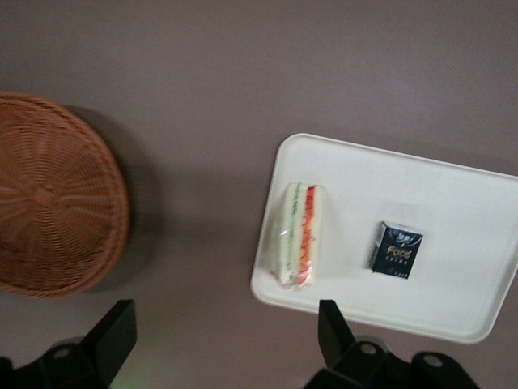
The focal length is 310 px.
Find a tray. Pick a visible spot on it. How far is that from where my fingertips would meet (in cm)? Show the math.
Where the fingertips would meet: pixel (237, 299), depth ≈ 16.3 cm
Tray: pixel (461, 195), depth ≈ 44.0 cm
Ahead = object depth - fingertip depth = 44.0 - 16.3 = 27.7 cm
Right of the fingertips ≈ 29.5 cm
Down from the fingertips ≈ -5.7 cm
Total distance = √(ahead² + right² + down²) = √(27.7² + 29.5² + (-5.7)²) = 40.9 cm
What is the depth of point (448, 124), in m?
0.422
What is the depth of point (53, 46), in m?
0.433
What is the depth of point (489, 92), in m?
0.410
